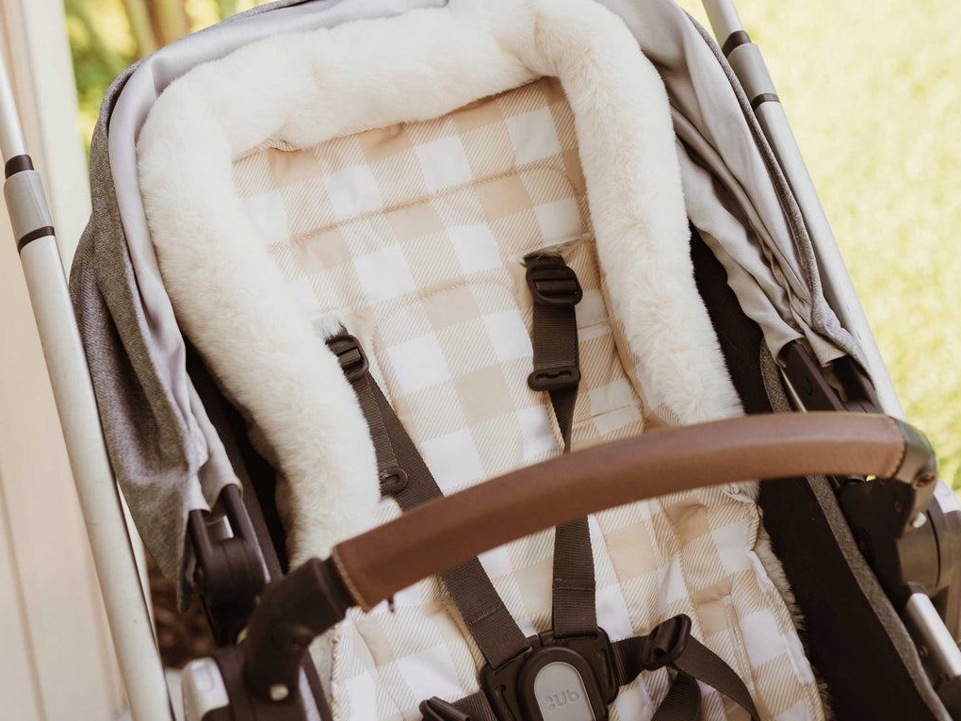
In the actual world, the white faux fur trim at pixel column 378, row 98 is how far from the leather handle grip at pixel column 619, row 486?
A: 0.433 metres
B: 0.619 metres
A
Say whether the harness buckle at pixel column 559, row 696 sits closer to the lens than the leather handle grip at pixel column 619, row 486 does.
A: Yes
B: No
B
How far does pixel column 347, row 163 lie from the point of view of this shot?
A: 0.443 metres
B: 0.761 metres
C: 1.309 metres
C
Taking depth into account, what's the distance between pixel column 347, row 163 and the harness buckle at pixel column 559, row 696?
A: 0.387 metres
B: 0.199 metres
A
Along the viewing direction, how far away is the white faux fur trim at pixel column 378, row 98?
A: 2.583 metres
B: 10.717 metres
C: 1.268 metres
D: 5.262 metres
C
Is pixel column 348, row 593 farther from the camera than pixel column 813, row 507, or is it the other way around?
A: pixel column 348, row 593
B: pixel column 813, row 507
B
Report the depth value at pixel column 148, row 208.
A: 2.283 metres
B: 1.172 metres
B
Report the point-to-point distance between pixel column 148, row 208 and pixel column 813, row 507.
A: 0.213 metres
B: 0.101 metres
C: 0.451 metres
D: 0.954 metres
C
